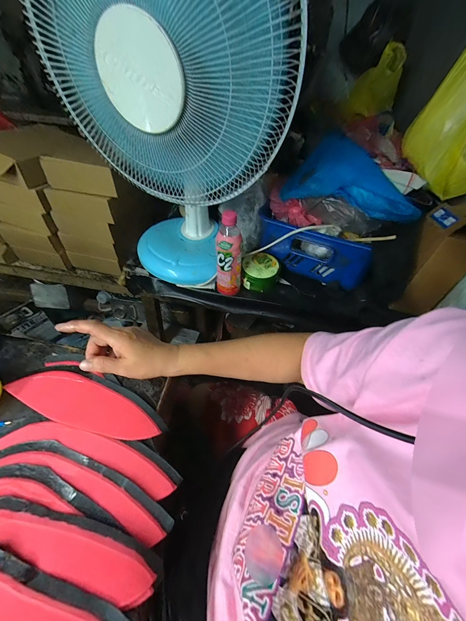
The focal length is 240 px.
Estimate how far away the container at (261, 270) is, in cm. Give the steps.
Edges: (261, 252), (261, 292)
Physical span ~ 10.8 cm
Apparent span = 292 - 252 = 40 px
Distance = focal length * physical span / apparent span = 240 * 10.8 / 40 = 64.8 cm
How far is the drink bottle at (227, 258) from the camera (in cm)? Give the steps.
Edges: (228, 209), (228, 296)
Physical span ~ 20.2 cm
Apparent span = 296 - 209 = 87 px
Distance = focal length * physical span / apparent span = 240 * 20.2 / 87 = 55.7 cm
